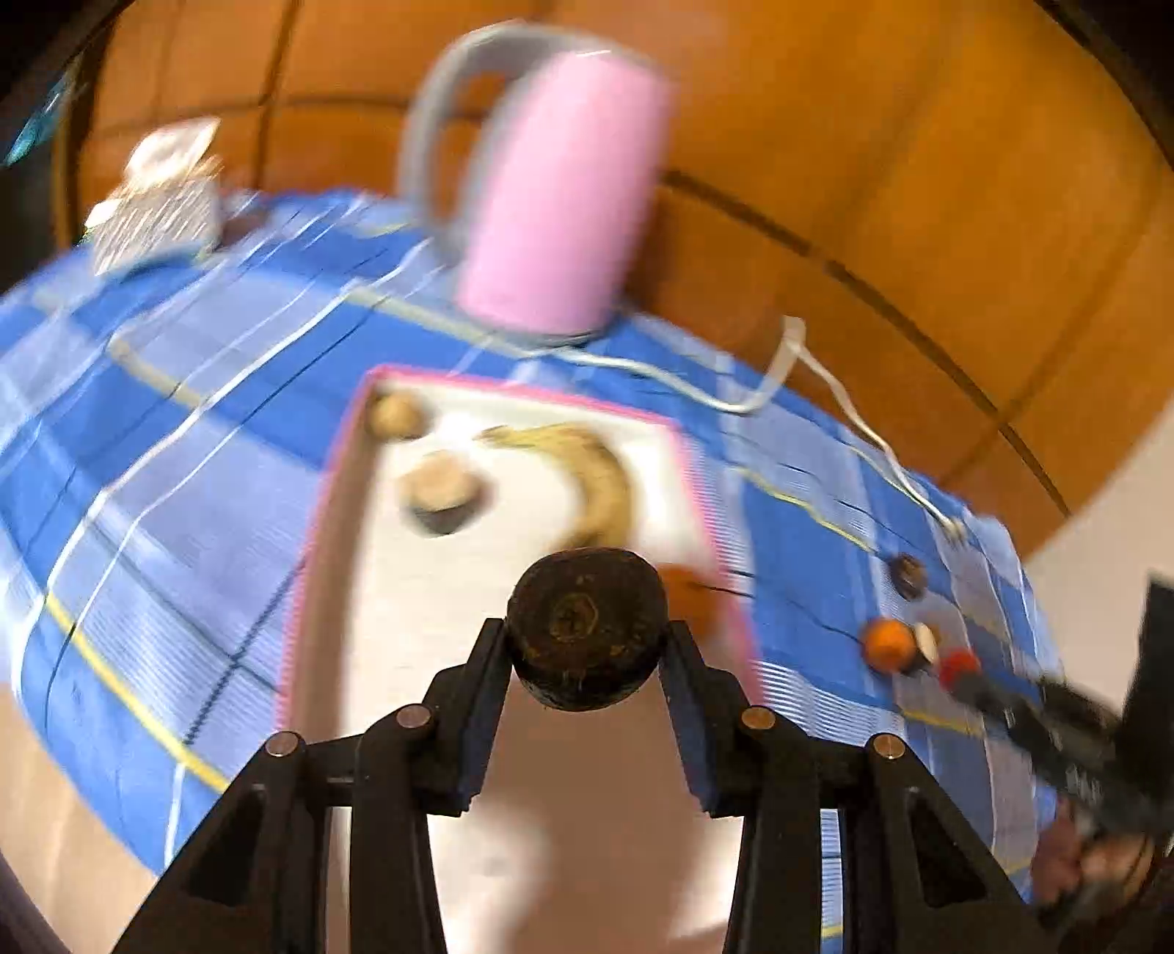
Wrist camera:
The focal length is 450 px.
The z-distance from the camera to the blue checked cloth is 235 mm.
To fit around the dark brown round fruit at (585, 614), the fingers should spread 40 mm.
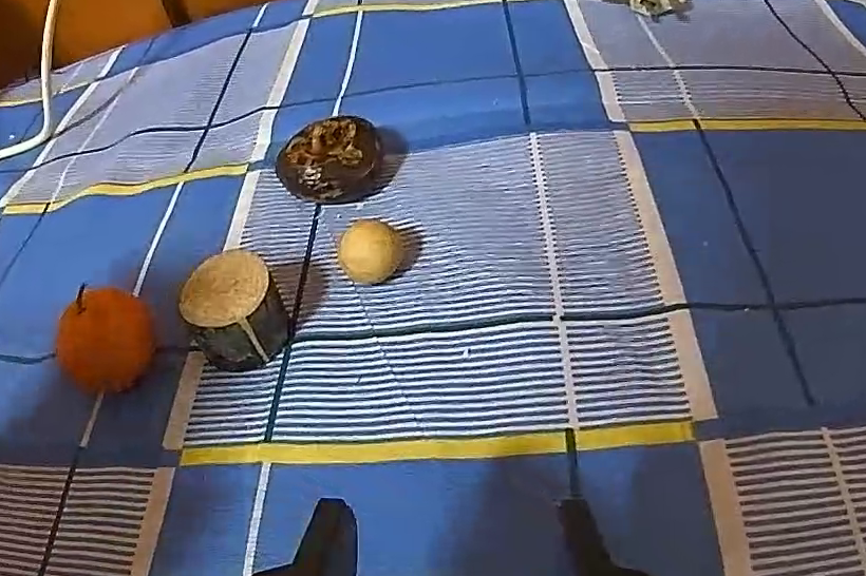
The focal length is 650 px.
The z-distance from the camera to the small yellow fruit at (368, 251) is 226 mm.
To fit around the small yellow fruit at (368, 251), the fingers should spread 23 mm.
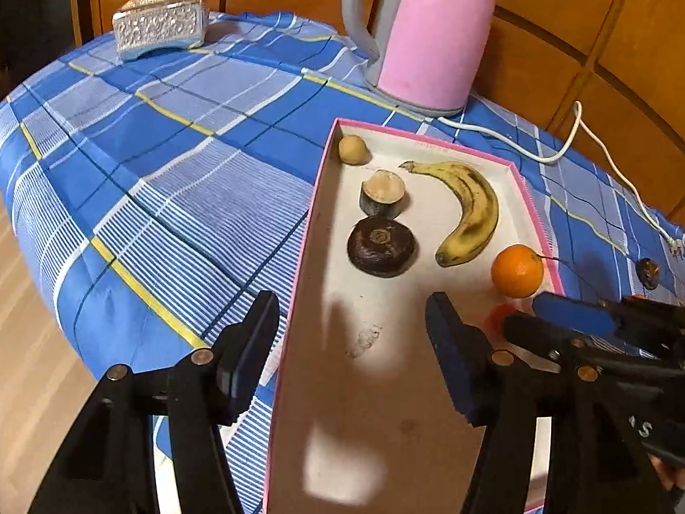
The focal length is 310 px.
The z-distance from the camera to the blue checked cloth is 214 mm.
